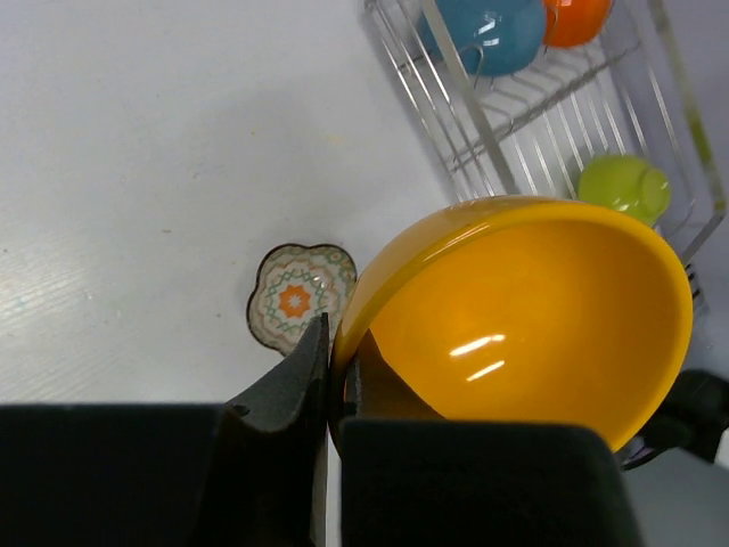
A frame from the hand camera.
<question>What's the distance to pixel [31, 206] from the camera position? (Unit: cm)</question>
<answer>29.5 cm</answer>
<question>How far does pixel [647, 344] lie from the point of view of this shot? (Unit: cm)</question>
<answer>14.2 cm</answer>
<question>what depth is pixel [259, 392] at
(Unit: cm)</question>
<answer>8.5 cm</answer>
